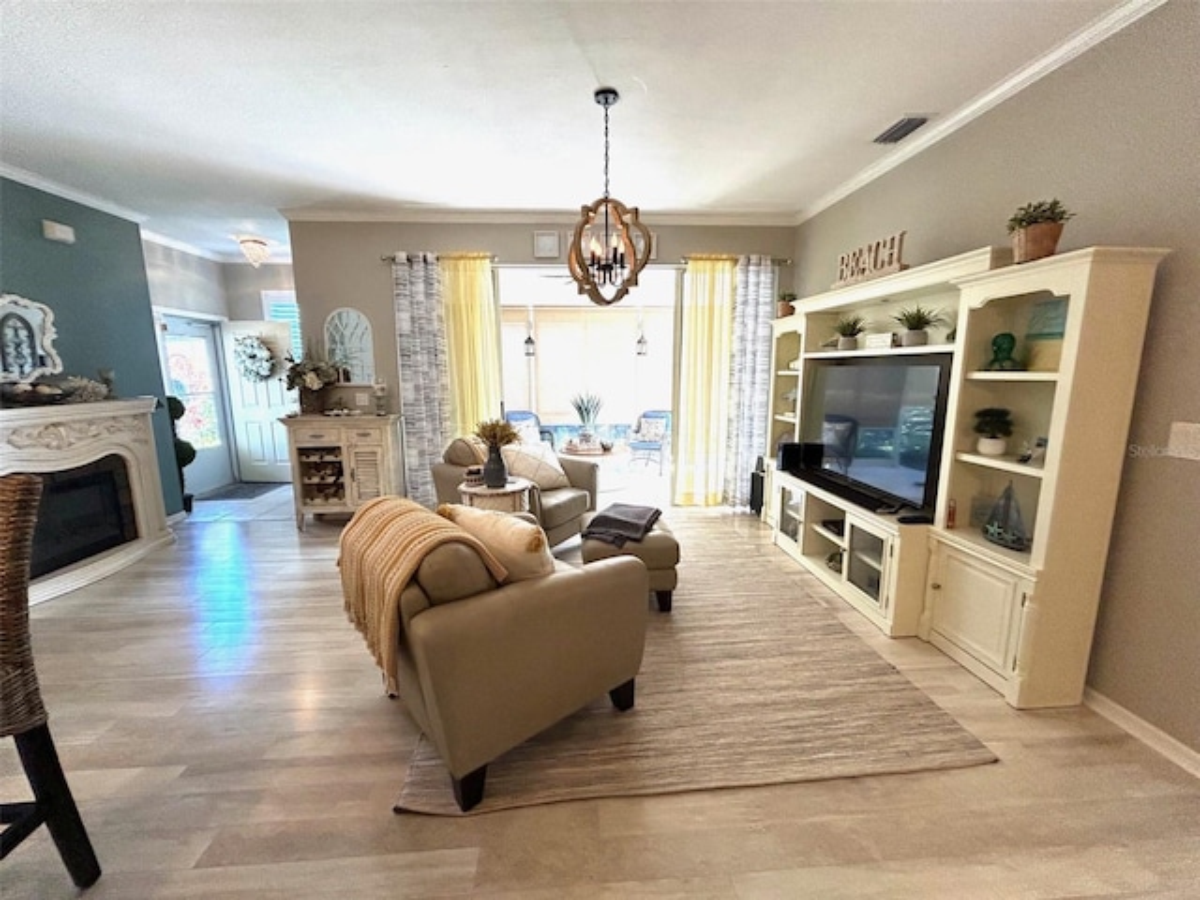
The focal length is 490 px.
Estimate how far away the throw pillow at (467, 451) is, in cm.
376.9
